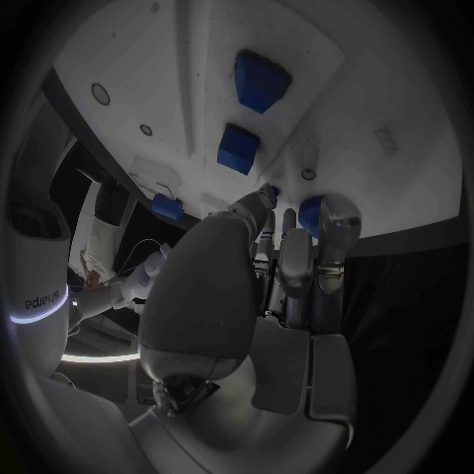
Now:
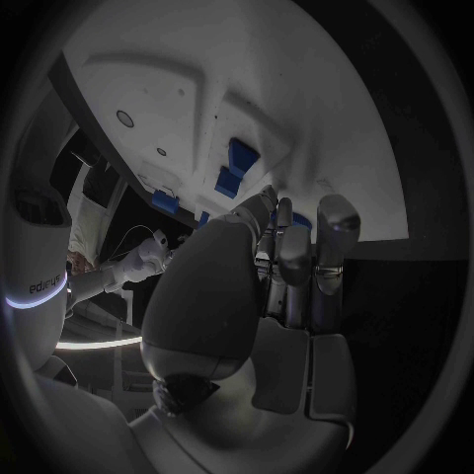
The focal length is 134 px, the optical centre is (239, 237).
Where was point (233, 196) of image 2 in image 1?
[247, 170]
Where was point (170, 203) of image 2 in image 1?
[171, 208]
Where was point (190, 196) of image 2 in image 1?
[193, 196]
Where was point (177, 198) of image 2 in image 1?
[179, 202]
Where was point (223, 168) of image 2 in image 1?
[229, 127]
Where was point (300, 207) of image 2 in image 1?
[343, 187]
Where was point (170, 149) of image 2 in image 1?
[155, 123]
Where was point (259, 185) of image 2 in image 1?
[284, 155]
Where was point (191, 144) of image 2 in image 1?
[177, 97]
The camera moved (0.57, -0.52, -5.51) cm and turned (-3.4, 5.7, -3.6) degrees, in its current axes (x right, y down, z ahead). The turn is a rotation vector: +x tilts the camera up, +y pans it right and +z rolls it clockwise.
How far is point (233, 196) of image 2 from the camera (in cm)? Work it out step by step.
Same point in image 1: (247, 170)
Lens distortion: too large to triangulate
Estimated depth ≈ 12.8 cm
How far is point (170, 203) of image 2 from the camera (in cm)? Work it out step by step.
Same point in image 1: (171, 208)
Lens distortion: too large to triangulate
Estimated depth ≈ 27.5 cm
